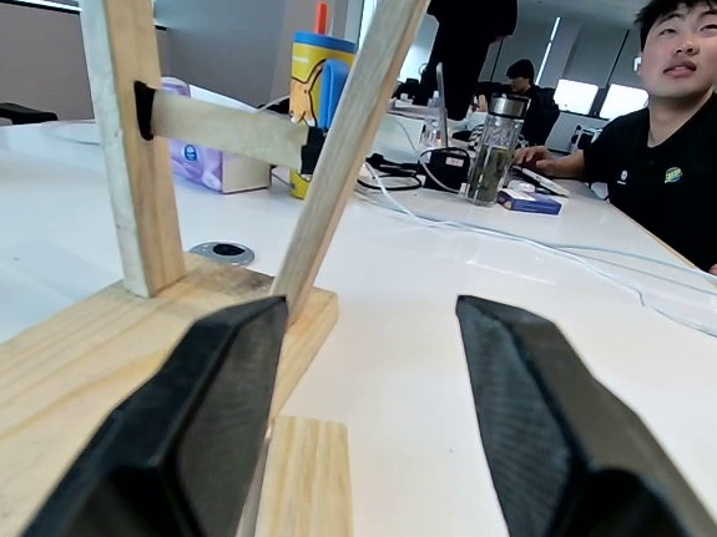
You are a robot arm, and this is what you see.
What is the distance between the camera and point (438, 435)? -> about 19.7 centimeters
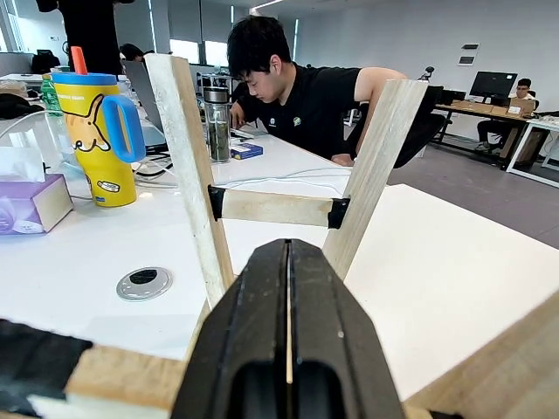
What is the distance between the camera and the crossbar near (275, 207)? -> about 21.3 centimeters
